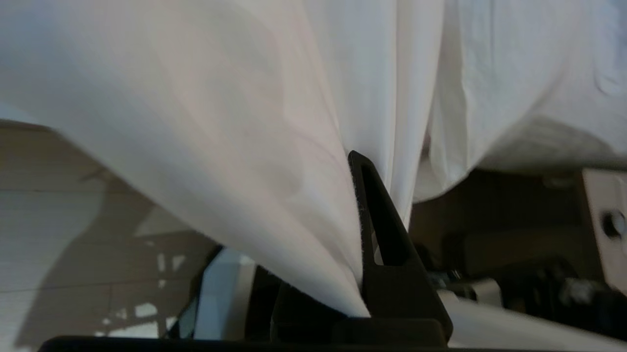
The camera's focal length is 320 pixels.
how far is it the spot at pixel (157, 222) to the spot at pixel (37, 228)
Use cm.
22.1 centimeters
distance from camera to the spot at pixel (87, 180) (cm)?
70.4 centimeters
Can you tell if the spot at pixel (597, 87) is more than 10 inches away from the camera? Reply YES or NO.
YES
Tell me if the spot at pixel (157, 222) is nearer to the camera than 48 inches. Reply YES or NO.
YES
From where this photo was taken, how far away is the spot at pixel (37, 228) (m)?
0.652 meters
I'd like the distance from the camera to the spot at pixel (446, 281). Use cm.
49.5 centimeters
